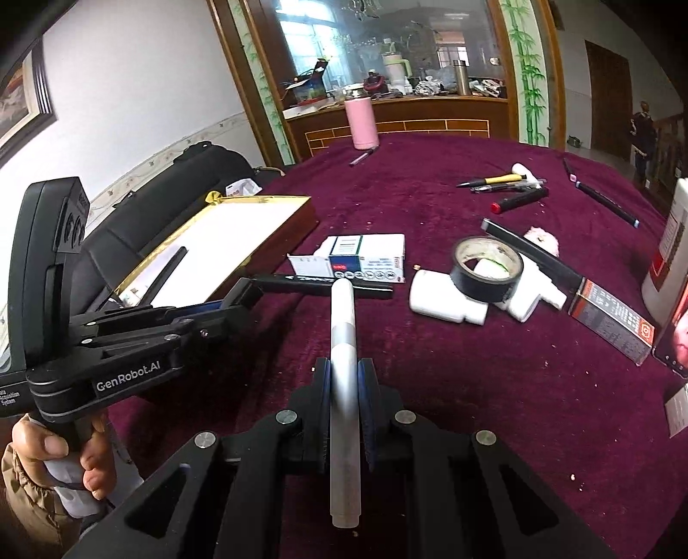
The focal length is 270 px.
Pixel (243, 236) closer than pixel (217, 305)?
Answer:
No
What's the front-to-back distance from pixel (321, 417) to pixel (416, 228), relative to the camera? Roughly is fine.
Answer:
Approximately 9 inches
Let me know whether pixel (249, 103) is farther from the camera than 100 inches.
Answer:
No
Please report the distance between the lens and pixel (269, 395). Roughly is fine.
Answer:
Approximately 8 inches
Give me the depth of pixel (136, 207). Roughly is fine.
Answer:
Approximately 36 inches
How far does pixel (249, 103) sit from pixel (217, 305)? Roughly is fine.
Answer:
Approximately 68 inches
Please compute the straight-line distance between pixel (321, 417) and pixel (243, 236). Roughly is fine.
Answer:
Approximately 14 inches
